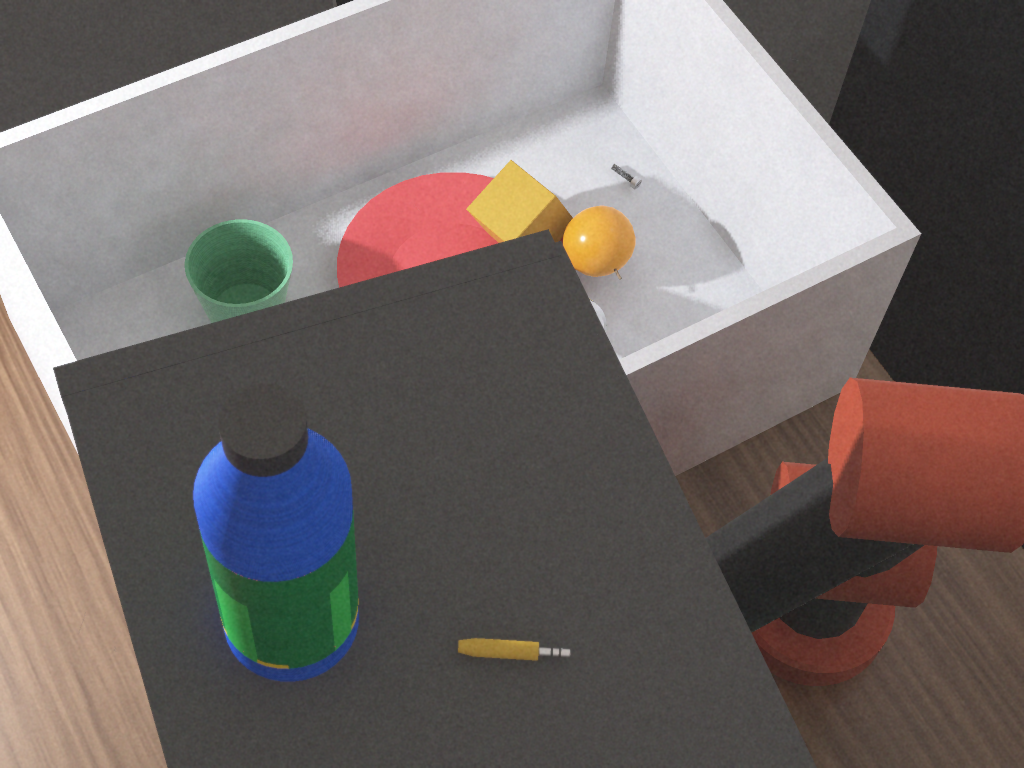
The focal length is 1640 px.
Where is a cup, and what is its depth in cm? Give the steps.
Location: (238, 268)
Edge pixels: (188, 280), (290, 252)
Span in the image = sqrt((290 - 188)**2 + (280 - 252)**2) = 106 px
Real span ~ 8.7 cm
Depth = focal length * real span / span in the image = 1640 * 8.7 / 106 = 134.6 cm
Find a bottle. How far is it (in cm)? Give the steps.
Location: (279, 536)
Edge pixels: (204, 548), (353, 515)
Span in the image = sqrt((353 - 204)**2 + (548 - 515)**2) = 153 px
Real span ~ 5.6 cm
Depth = focal length * real span / span in the image = 1640 * 5.6 / 153 = 60.0 cm
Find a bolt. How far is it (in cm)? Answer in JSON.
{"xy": [627, 176], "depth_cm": 149.6}
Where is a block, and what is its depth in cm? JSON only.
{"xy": [518, 206], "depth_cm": 139.0}
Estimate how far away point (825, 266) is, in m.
1.196
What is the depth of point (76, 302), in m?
1.401
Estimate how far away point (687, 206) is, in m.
1.492
